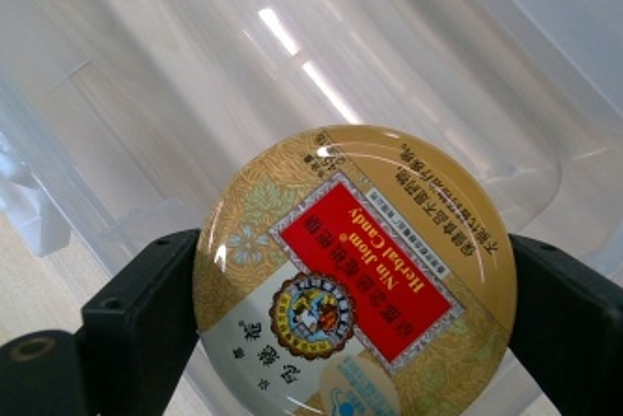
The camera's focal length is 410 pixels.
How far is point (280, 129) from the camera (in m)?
0.214
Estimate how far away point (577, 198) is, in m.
0.213
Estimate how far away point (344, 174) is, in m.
0.082
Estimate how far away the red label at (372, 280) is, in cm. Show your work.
Real size ~ 3.3 cm
Opposite edges: (309, 209), (421, 335)
Apparent size = sqrt((421 - 309)**2 + (335 - 209)**2) = 169 px
Distance = focal length * real size / apparent size = 410 * 3.3 / 169 = 8.0 cm
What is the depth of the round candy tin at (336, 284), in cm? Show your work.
Real size ~ 6.5 cm
Opposite edges: (194, 289), (513, 280)
Apparent size = sqrt((513 - 194)**2 + (289 - 280)**2) = 319 px
Distance = focal length * real size / apparent size = 410 * 6.5 / 319 = 8.4 cm
